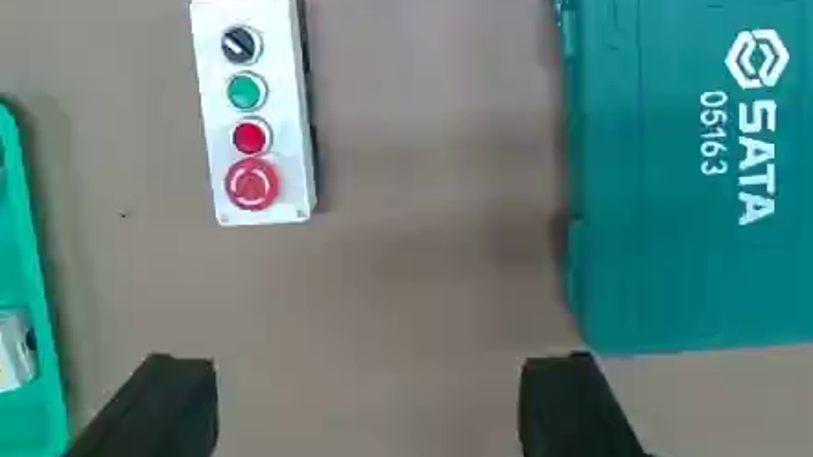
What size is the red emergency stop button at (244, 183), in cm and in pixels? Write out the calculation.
Real span ≈ 3.8 cm
Opposite edges: (225, 183), (279, 183)
Apparent span = 279 − 225 = 54 px
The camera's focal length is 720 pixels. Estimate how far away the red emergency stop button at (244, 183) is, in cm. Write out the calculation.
Depth = focal length × real span ÷ apparent span = 720 × 3.8 ÷ 54 = 50.7 cm
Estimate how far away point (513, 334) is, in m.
0.62
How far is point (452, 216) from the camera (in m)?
0.60
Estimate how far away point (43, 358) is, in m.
0.61
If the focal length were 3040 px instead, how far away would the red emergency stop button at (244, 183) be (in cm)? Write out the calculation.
Depth = focal length × real span ÷ apparent span = 3040 × 3.8 ÷ 54 = 213.9 cm
